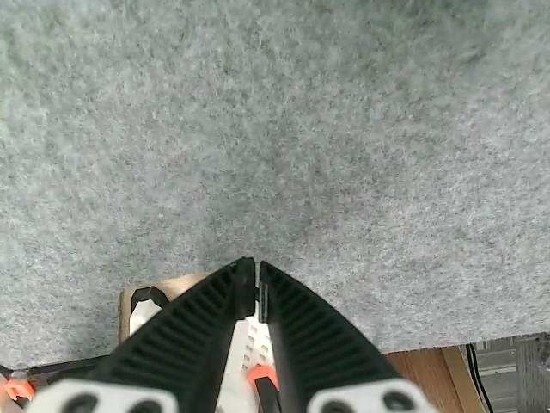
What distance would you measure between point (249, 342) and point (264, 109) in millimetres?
139

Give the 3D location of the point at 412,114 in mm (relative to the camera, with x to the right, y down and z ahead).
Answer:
(58, -42, 176)

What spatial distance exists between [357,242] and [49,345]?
0.231 meters

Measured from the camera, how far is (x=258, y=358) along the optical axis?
0.240 m

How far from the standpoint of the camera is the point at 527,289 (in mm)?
221

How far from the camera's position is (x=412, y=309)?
235 mm

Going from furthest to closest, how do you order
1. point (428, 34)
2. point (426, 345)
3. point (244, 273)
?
1. point (426, 345)
2. point (428, 34)
3. point (244, 273)

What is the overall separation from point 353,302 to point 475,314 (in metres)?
0.073

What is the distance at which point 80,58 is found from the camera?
0.173 meters

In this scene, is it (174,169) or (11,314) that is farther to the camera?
(11,314)

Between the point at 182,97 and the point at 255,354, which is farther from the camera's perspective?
the point at 255,354

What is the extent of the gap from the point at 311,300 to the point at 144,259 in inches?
5.87

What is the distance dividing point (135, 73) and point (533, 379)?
1.545 meters

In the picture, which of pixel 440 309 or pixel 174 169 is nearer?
pixel 174 169

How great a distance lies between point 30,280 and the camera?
245mm

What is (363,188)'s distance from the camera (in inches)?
7.71

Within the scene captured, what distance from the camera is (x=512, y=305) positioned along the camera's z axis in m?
0.228

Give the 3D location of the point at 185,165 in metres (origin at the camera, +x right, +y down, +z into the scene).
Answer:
(-0.050, -0.021, 0.196)

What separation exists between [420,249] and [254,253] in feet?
0.301

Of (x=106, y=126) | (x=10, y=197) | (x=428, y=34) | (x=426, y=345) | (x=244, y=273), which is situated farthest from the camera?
(x=426, y=345)

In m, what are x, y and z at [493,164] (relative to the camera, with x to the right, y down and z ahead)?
(0.099, -0.020, 0.185)

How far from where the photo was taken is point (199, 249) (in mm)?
222

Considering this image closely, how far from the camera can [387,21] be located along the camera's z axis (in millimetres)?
158
